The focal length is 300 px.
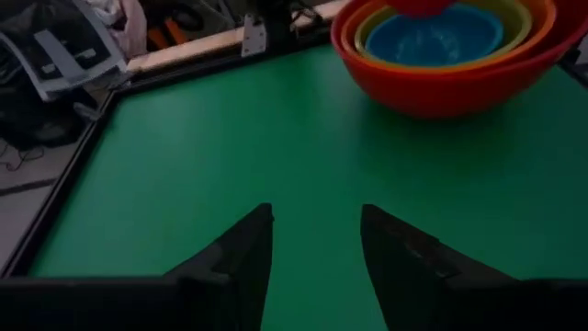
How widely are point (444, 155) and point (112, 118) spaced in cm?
58.8

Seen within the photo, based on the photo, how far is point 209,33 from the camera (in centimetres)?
270.6

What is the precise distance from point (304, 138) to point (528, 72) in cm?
25.1

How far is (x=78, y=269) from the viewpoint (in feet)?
1.192

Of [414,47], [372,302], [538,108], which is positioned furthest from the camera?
[414,47]

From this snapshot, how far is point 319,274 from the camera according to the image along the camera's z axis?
0.288 metres

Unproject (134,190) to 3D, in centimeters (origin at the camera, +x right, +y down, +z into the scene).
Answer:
(-23.4, 3.2, 42.9)

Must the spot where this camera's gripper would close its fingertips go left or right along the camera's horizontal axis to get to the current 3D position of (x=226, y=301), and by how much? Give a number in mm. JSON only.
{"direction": "left", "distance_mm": 23}

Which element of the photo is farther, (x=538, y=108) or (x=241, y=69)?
(x=241, y=69)

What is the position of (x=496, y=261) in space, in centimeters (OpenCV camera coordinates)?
(17.4, 8.1, 25.6)

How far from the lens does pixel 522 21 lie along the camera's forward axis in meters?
0.320

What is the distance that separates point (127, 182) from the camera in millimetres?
445

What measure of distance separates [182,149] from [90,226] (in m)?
0.162

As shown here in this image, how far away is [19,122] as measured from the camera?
2067mm

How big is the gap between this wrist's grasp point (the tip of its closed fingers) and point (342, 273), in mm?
194

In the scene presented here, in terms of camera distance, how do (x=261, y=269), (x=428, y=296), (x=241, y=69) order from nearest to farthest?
1. (x=428, y=296)
2. (x=261, y=269)
3. (x=241, y=69)

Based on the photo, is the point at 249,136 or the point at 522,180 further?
the point at 249,136

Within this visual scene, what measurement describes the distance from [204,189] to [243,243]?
13.37 inches

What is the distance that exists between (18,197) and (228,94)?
2.235 m

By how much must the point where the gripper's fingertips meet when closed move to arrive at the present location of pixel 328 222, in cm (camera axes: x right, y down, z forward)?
(2.5, 4.0, 21.2)

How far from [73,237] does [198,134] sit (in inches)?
8.76

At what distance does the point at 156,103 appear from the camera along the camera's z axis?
57.4 cm

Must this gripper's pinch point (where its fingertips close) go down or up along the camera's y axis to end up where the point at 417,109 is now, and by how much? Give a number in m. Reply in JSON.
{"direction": "up", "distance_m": 0.083}

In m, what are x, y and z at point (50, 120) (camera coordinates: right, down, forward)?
(-1.710, -0.331, 2.053)

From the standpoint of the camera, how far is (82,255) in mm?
376

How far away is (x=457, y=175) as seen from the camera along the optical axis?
1.047ft
